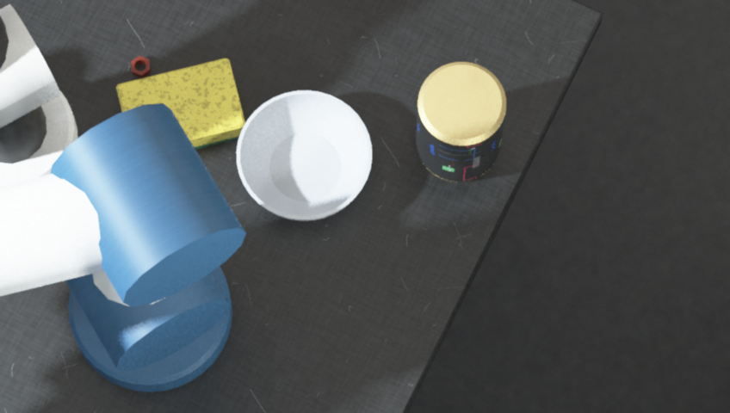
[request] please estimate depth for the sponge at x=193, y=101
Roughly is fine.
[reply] roughly 2.1 m
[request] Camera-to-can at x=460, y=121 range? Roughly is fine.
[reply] roughly 2.0 m
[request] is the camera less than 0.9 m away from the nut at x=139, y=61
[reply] nope
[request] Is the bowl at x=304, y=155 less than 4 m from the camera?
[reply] yep
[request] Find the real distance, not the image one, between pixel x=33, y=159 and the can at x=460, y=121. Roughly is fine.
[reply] roughly 0.4 m
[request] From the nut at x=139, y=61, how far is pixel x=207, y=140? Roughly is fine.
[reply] roughly 0.1 m
